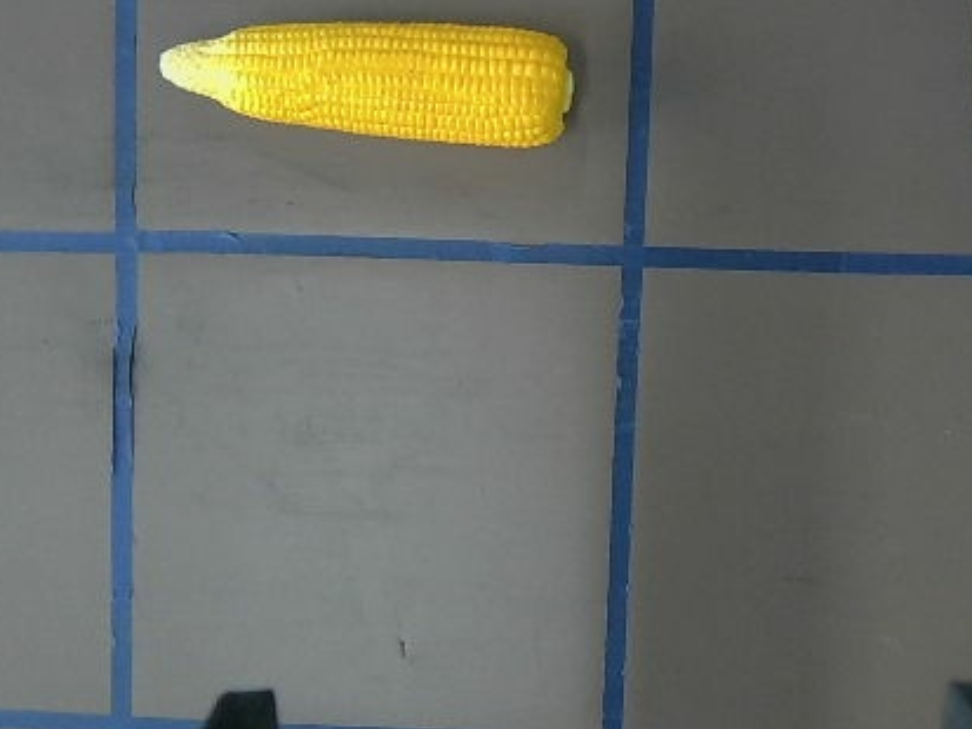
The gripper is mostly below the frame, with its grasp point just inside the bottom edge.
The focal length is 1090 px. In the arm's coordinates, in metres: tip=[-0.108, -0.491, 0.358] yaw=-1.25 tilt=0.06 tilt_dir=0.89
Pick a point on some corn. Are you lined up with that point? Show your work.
Corn: at (455, 83)
Spot straight below the gripper: (567, 398)
Error right in the picture: about -0.048 m
Error up in the picture: about 0.142 m
Picture right, in the arm's axes = (cos(yaw), sin(yaw)) = (cos(-1.25), sin(-1.25)) = (0.315, -0.949)
Picture up, in the arm's axes = (-sin(yaw), cos(yaw)) = (0.949, 0.315)
Move = error right * picture right + error up * picture up = -0.048 * (0.315, -0.949) + 0.142 * (0.949, 0.315) = (0.120, 0.090) m
New position = tip + move = (-0.108, -0.491) + (0.120, 0.090) = (0.012, -0.401) m
Distance to move = sqrt(0.120^2 + 0.090^2) = 0.150 m
Lined up (within 0.02 m)? 0.150 >= 0.02, so no
